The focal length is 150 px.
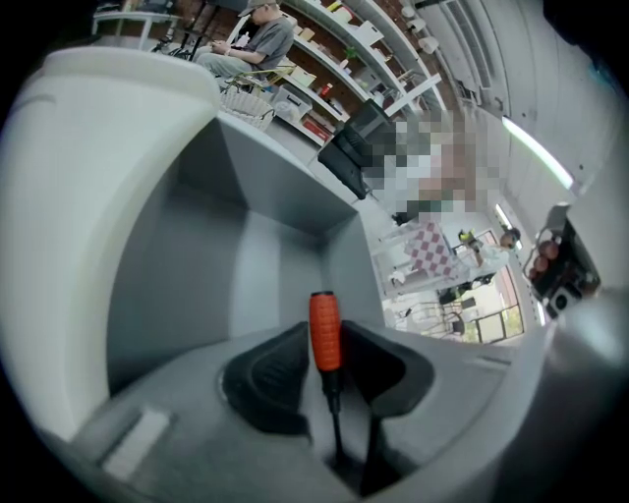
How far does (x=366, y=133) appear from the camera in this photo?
3.581 ft

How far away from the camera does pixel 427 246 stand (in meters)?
1.171

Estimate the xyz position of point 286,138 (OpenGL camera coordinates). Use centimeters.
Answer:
(-43.5, 136.7, -154.1)

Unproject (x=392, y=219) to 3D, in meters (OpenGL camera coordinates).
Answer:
(1.574, 0.667, -3.095)

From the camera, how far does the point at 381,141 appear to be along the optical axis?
1.128 metres

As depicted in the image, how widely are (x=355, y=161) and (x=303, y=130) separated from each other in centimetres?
99.4

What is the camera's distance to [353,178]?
1116 mm

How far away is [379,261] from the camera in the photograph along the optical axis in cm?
181.4

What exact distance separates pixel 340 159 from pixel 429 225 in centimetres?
94.3

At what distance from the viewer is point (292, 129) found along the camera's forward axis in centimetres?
173.9

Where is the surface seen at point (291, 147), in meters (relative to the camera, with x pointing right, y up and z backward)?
(-0.358, 1.192, -1.520)

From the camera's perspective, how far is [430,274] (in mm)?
1245

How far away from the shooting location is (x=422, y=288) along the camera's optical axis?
1330mm

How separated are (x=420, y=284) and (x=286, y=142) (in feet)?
7.035

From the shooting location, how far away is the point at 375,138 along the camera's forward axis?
1113 millimetres
